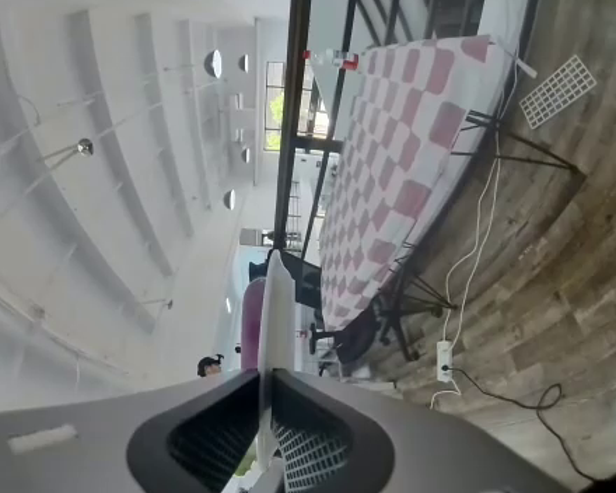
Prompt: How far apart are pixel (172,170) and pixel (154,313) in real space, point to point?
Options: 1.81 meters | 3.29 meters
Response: 3.29 meters

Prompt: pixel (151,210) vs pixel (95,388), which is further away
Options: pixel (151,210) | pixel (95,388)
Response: pixel (151,210)

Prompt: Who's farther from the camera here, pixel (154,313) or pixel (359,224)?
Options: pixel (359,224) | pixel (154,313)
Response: pixel (154,313)

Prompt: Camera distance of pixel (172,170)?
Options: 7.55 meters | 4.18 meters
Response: 4.18 meters

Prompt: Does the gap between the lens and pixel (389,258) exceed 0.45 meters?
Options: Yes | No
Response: Yes

